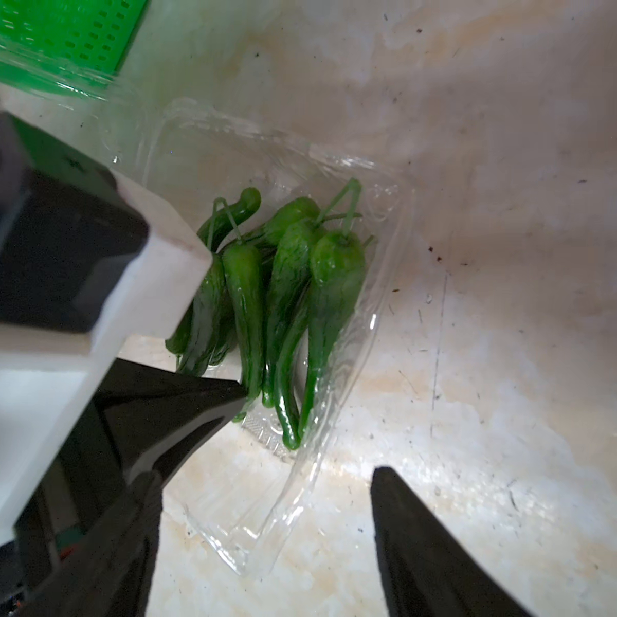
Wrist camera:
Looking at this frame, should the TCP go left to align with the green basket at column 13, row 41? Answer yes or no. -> Yes
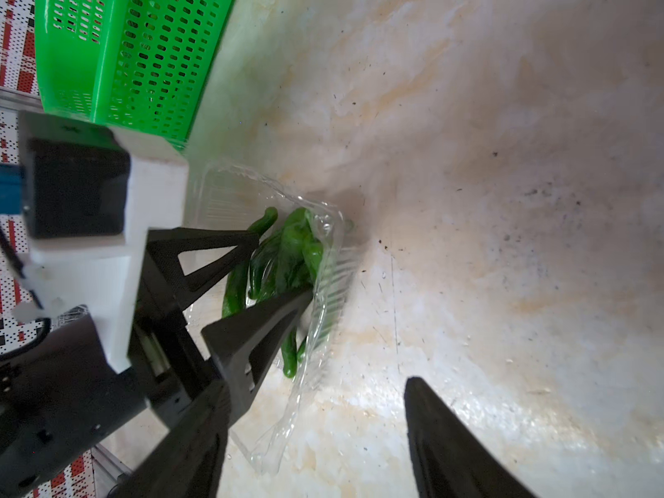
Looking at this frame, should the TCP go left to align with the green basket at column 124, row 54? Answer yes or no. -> Yes
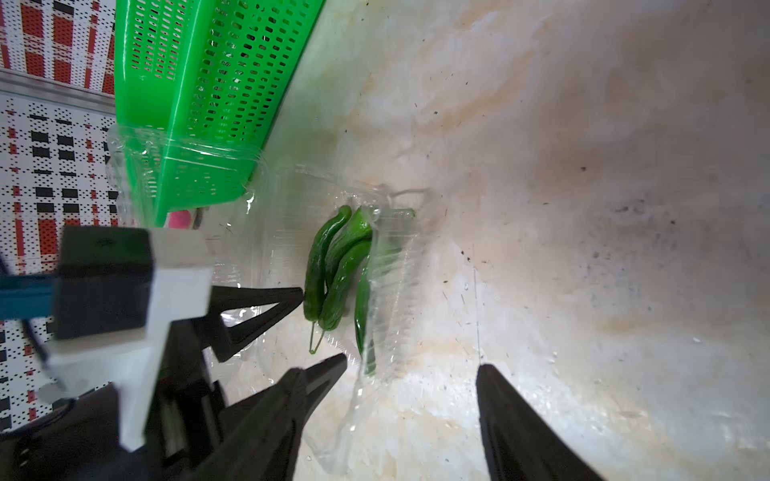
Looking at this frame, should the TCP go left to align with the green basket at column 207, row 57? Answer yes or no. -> Yes
